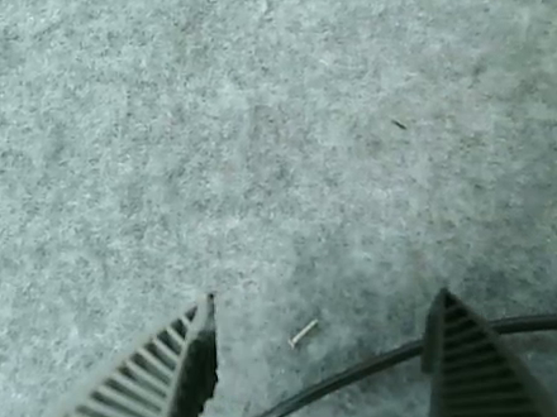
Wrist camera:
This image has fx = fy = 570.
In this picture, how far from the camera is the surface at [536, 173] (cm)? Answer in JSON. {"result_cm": 13.8}
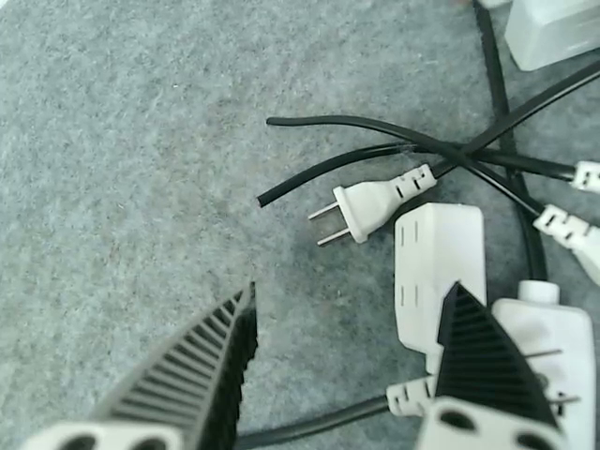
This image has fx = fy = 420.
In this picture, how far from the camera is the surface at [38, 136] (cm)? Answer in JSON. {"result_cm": 22.6}
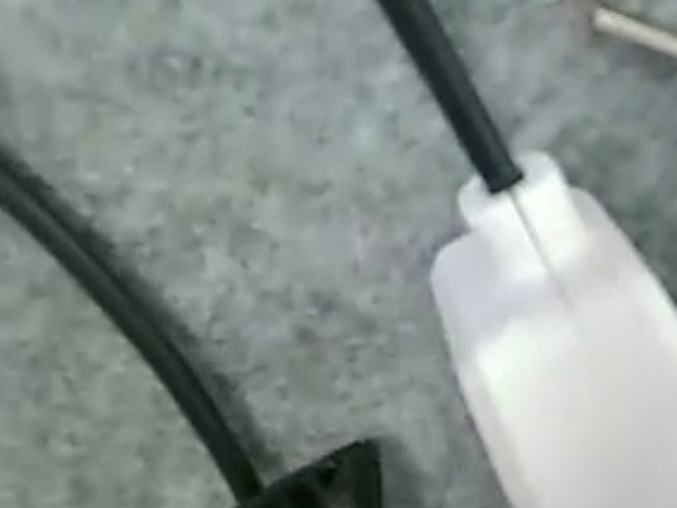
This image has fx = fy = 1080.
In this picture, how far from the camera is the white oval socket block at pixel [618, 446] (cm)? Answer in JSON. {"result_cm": 9.7}
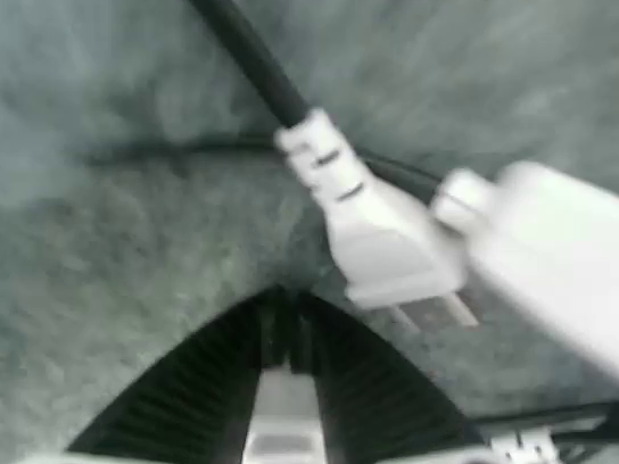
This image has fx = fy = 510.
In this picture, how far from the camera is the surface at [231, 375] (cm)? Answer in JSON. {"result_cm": 10.3}
